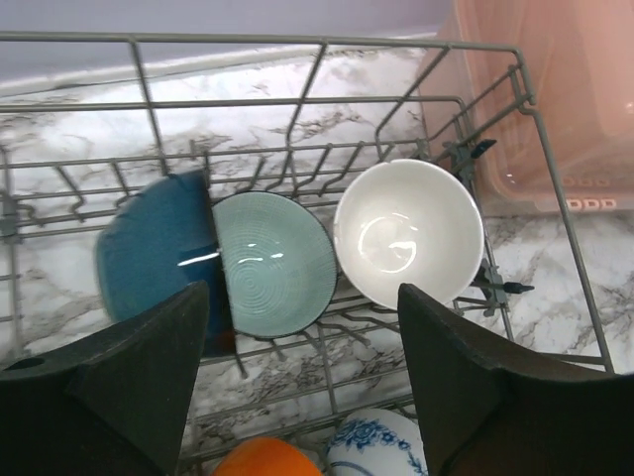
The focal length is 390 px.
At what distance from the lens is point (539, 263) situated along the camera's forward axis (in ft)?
1.46

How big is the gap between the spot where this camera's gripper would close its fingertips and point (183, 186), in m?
0.11

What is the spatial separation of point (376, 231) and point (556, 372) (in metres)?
0.28

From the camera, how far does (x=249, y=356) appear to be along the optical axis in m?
0.34

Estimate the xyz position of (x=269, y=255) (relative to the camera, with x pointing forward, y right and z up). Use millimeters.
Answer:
(329, -43, -11)

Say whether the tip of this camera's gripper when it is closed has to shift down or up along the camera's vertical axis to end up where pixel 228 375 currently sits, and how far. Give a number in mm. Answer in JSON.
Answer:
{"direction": "down", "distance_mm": 96}

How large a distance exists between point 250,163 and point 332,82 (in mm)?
135

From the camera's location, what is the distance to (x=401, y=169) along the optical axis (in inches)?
12.01

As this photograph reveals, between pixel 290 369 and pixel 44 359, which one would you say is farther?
pixel 290 369

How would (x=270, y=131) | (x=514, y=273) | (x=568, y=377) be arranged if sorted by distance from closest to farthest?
(x=568, y=377) < (x=270, y=131) < (x=514, y=273)

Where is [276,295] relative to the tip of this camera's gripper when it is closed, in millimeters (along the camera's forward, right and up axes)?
(171, -29, -24)

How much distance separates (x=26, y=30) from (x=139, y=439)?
35.6cm

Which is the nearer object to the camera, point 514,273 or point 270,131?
point 270,131

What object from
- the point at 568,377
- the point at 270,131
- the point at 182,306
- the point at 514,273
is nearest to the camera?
the point at 568,377

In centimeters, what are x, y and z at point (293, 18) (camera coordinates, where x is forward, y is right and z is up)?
(39.0, -2.7, 22.7)

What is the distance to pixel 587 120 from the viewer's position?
254 mm

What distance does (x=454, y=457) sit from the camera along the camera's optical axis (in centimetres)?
8.8

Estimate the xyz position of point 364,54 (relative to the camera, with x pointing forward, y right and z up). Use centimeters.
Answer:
(44.7, 5.1, 21.8)

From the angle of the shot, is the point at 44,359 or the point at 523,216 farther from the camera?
the point at 523,216

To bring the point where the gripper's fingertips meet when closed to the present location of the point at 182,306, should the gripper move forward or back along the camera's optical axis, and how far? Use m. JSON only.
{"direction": "back", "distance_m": 0.028}

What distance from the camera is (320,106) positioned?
416mm

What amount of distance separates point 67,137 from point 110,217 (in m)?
0.08

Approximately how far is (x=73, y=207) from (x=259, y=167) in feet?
0.54

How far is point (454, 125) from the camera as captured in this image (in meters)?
0.36

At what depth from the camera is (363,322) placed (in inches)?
14.78

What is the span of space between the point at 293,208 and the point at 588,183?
256mm

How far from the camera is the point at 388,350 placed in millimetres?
376
